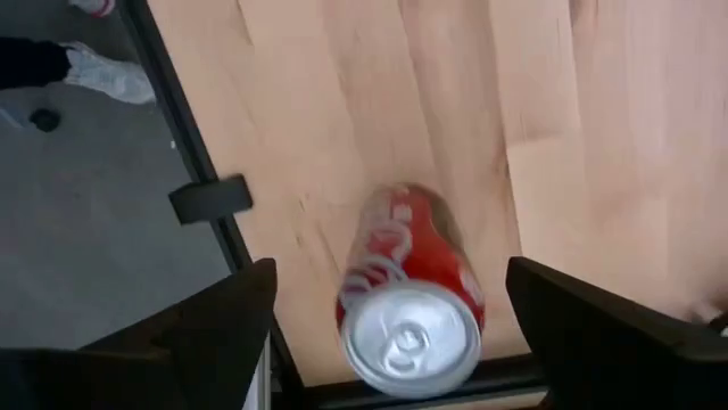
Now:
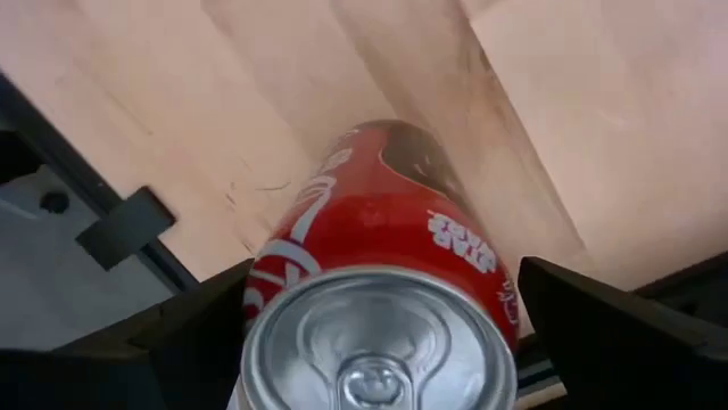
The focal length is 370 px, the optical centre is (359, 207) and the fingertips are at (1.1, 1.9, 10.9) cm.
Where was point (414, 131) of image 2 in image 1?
[445, 205]
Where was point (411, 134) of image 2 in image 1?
[443, 208]
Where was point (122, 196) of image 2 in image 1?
[218, 174]
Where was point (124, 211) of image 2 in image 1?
[218, 188]
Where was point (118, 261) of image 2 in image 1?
[194, 221]
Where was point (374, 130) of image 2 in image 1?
[422, 198]
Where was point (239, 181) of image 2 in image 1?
[312, 194]
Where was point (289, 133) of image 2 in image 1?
[359, 167]
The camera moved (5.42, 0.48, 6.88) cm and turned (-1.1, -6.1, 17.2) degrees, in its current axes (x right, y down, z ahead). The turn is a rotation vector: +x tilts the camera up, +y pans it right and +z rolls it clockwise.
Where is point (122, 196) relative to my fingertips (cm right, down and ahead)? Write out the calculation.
Match in image 1: (218, 174)
Lens distortion: small
With the camera's turn undone = (218, 174) rotated by (1.1, 6.1, -17.2) degrees = (257, 204)
Shift in x = 257 - 122 = 135 px
Pixels from centre = 257 - 359 = -102 px
Depth = (focal length × move right - pixels from centre × move ahead) / shift = (370 × 5.42 - (-102) × 6.88) / 135 = (2005.4 - (-701.76)) / 135 = 2707.16 / 135 = 20.1 cm
Right of the camera = (x - centre x) × depth / focal length = (122 - 359) × 20.1 / 370 = -12.9 cm
Down from the camera = (y - centre y) × depth / focal length = (196 - 207) × 20.1 / 370 = -0.6 cm
From the fingertips = (right, down, depth) - fingertips = (-12.9, -0.6, 20.1) - (1.1, 1.9, 10.9) = (-14.0, -2.5, 9.2) cm
If I closed now, would that point be between the fingertips? no
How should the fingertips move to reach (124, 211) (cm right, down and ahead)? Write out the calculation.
Match in image 1: (218, 188)
Lens distortion: small
With the camera's turn undone = (218, 188) rotated by (1.1, 6.1, -17.2) degrees = (261, 217)
Shift in x = 261 - 124 = 137 px
Pixels from centre = 261 - 359 = -98 px
Depth = (focal length × move right - pixels from centre × move ahead) / shift = (370 × 5.42 - (-98) × 6.88) / 137 = (2005.4 - (-674.24)) / 137 = 2679.64 / 137 = 19.6 cm
Right of the camera ≈ -12.6 cm
Down from the camera ≈ 0.2 cm
From the fingertips = (right, down, depth) - fingertips = (-12.6, 0.2, 19.6) - (1.1, 1.9, 10.9) = (-13.7, -1.7, 8.7) cm
If I closed now, would that point be between the fingertips? no
